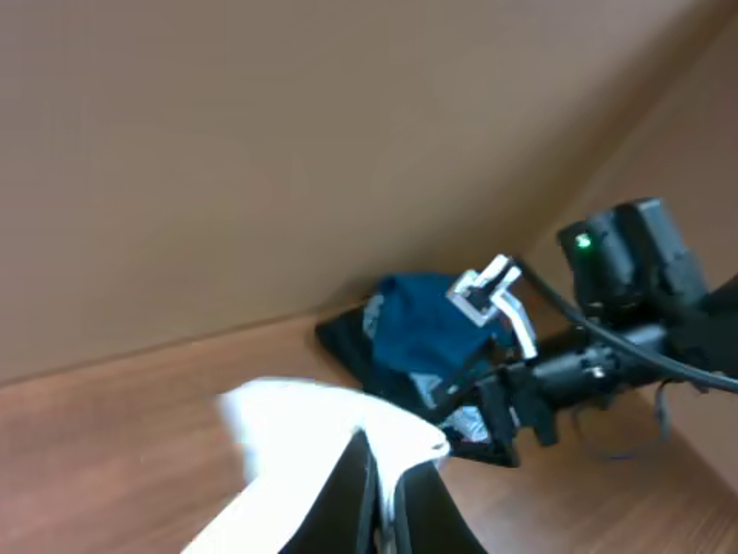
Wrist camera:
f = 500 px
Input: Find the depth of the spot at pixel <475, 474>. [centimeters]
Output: 70.4 centimeters.
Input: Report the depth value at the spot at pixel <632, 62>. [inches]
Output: 28.4 inches.
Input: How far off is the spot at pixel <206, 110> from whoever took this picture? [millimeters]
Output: 448 millimeters.
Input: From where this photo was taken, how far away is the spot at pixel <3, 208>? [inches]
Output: 16.9 inches.
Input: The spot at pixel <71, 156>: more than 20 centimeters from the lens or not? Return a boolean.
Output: True
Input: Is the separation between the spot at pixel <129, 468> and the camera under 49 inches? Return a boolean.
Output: True
